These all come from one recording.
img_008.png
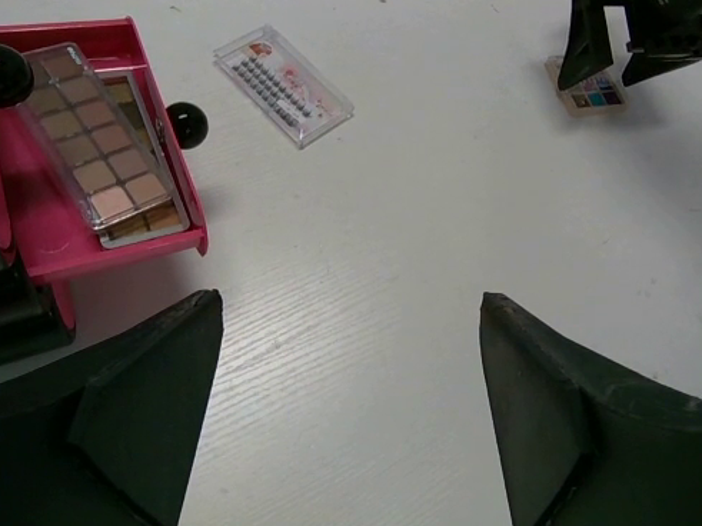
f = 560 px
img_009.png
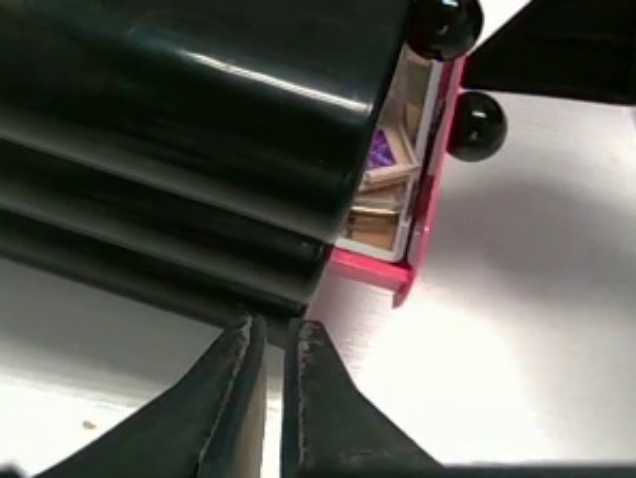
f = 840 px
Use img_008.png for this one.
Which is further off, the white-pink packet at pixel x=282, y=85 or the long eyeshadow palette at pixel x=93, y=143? The white-pink packet is farther.
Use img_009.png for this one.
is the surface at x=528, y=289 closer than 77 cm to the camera yes
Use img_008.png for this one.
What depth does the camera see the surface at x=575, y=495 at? Estimated at 8.0 cm.
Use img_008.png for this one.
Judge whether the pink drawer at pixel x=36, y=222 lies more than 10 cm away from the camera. yes
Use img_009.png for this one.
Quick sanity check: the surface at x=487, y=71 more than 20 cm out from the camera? yes
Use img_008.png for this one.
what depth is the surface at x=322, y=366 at Its depth is about 39.8 cm.
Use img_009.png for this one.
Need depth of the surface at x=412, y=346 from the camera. I'd say 41.9 cm.
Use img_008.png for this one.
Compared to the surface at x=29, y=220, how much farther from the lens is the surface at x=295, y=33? 20.2 cm.
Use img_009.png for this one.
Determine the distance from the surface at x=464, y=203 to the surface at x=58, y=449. ~24.2 cm
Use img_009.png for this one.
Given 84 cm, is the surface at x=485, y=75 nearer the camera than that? yes
